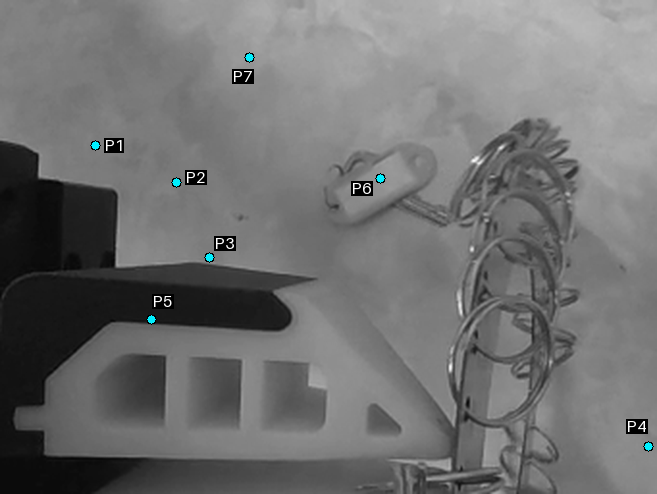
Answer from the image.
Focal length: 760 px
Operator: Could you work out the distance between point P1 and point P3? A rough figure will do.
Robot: Approximately 4 inches
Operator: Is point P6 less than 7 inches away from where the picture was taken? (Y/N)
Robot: N
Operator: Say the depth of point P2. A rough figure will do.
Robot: Approximately 14 inches
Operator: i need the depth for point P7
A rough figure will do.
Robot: Approximately 14 inches
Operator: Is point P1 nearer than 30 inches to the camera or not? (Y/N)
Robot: Y
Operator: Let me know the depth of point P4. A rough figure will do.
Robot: Approximately 10 inches
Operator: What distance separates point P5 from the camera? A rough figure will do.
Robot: Approximately 4 inches
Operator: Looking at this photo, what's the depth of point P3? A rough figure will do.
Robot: Approximately 13 inches
